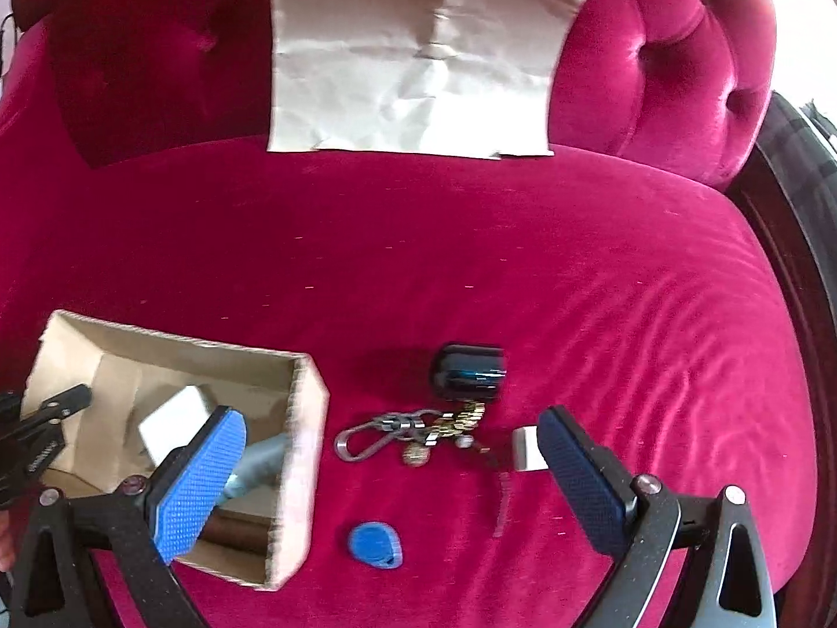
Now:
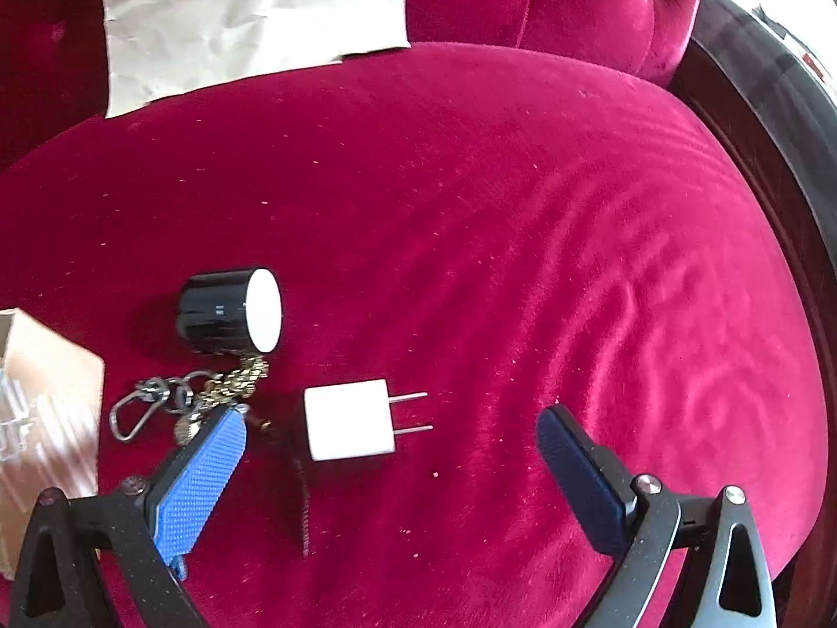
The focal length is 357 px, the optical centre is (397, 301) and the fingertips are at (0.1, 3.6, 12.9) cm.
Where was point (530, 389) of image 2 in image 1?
[628, 434]
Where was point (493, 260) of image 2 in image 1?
[613, 351]
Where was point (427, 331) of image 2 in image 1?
[576, 395]
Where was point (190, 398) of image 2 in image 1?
[420, 429]
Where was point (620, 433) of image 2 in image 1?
[672, 466]
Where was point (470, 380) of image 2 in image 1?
[598, 426]
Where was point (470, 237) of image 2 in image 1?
[600, 334]
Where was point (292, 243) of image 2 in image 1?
[486, 323]
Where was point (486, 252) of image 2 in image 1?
[609, 345]
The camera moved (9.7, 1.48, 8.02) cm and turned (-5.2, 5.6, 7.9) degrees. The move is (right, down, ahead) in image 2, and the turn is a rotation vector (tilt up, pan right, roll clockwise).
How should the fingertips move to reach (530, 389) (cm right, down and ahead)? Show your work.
In image 1: (628, 434)
Lens distortion: too large to triangulate
Depth ≈ 14.9 cm
Right of the camera ≈ 6.0 cm
Down from the camera ≈ 3.9 cm
From the fingertips = (right, down, depth) − fingertips = (6.0, 3.9, 14.9) − (0.1, 3.6, 12.9) = (5.9, 0.3, 2.0) cm
Between the fingers? no
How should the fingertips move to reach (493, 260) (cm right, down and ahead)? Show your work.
In image 1: (613, 351)
Lens distortion: too large to triangulate
Depth ≈ 17.4 cm
Right of the camera ≈ 4.8 cm
Down from the camera ≈ -2.1 cm
From the fingertips = (right, down, depth) − fingertips = (4.8, -2.1, 17.4) − (0.1, 3.6, 12.9) = (4.7, -5.7, 4.5) cm
Between the fingers? no
